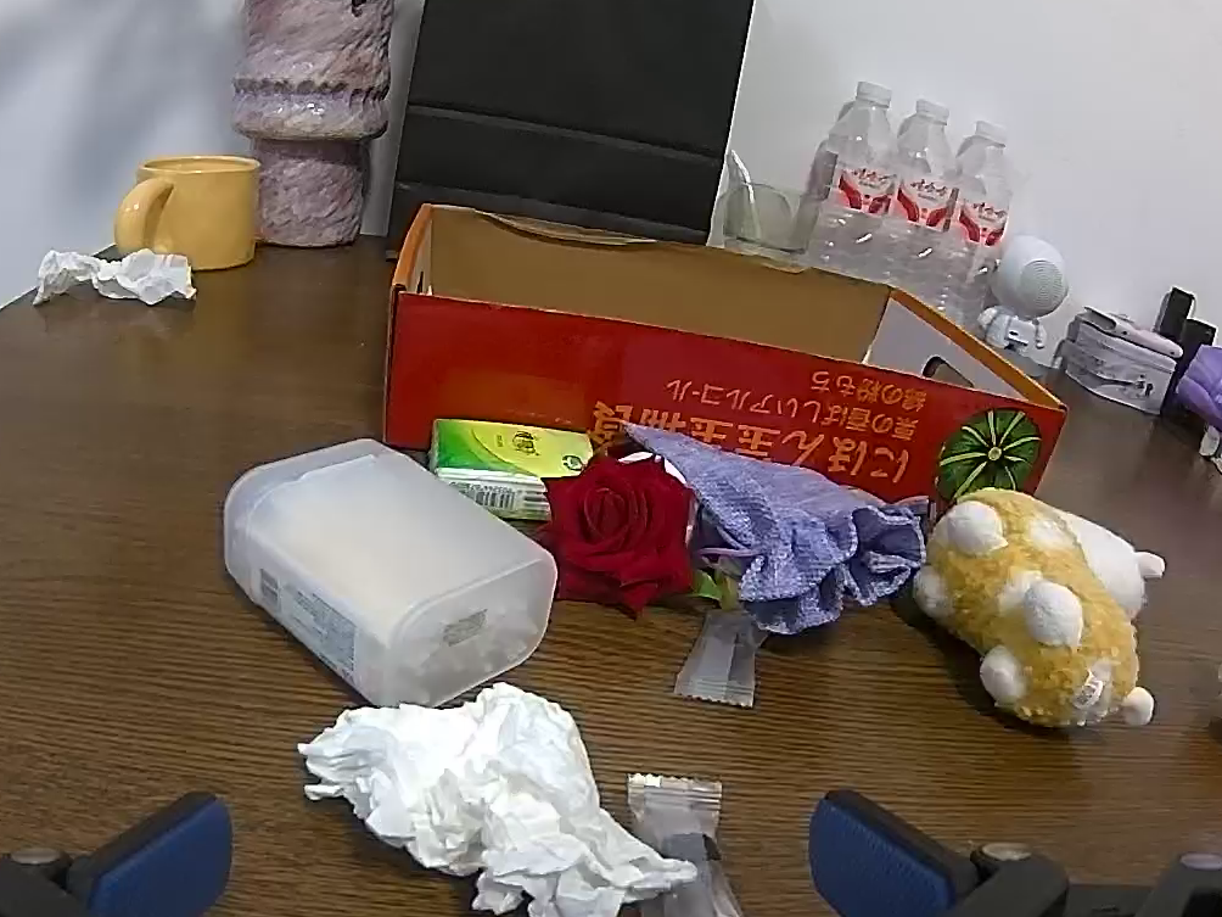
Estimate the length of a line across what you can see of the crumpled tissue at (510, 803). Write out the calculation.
True size ≈ 7.9 cm
Edges: (372, 709), (650, 898)
Size in pixels = sqrt((650 - 372)^2 + (898 - 709)^2) = 336 px
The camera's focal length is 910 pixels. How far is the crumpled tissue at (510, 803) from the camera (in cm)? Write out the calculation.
Distance from the camera = focal length * true size / size in pixels = 910 * 7.9 / 336 = 21.4 cm
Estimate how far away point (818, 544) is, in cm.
27.6
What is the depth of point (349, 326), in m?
0.54
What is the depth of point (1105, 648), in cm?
25.6
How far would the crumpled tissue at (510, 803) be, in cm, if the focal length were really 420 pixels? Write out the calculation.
Distance from the camera = focal length * true size / size in pixels = 420 * 7.9 / 336 = 9.9 cm
